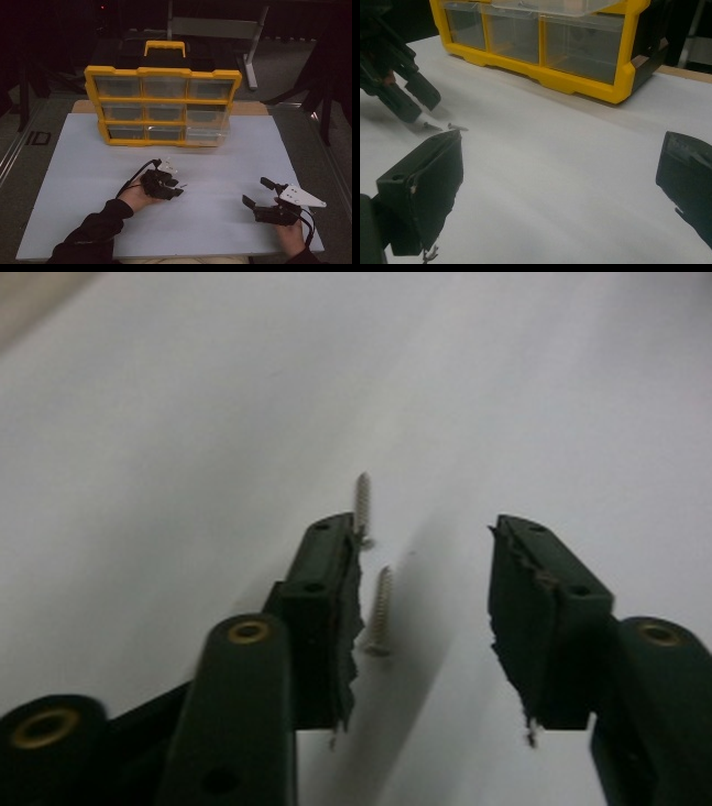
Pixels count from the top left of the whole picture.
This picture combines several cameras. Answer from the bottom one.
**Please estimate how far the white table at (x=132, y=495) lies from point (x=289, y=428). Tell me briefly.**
~1.9 inches

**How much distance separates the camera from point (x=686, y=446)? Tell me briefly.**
It's roughly 6.3 inches from the lens.

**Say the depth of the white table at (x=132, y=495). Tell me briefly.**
Depth: 5.4 inches.

